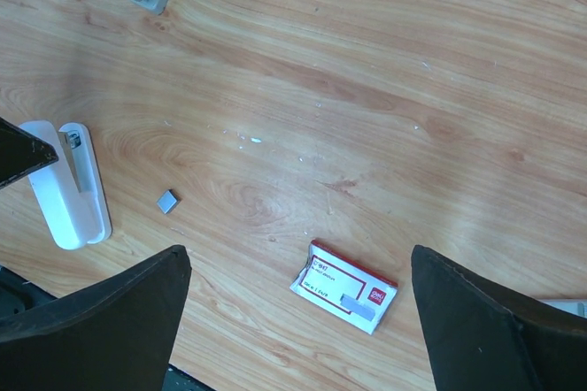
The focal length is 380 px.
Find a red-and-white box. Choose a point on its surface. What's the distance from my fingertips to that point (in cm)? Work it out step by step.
Where the fingertips would meet: at (284, 256), depth ~ 14.9 cm
Red-and-white box: at (335, 283), depth ~ 26.8 cm
Forward = object depth - fingertip depth = 26.8 - 14.9 = 11.9 cm
Right of the fingertips ~ 3.1 cm
Down from the fingertips ~ 3.4 cm
Total distance = sqrt(forward**2 + right**2 + down**2) = sqrt(11.9**2 + 3.1**2 + 3.4**2) = 12.8 cm
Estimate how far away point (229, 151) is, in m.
0.294
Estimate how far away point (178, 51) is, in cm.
29.7
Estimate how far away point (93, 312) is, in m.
0.082
